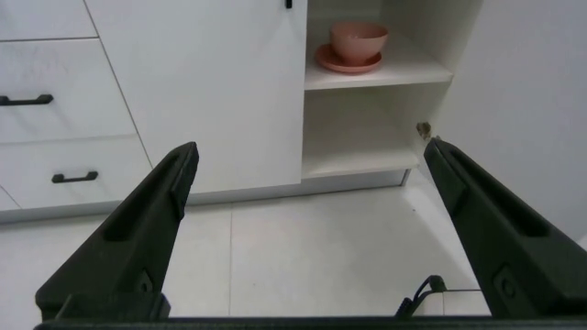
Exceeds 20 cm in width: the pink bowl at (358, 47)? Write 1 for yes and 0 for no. 0
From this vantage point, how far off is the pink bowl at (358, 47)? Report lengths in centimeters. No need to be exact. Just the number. 70
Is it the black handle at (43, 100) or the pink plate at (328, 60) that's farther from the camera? pink plate
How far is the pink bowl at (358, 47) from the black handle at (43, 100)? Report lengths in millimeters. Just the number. 674
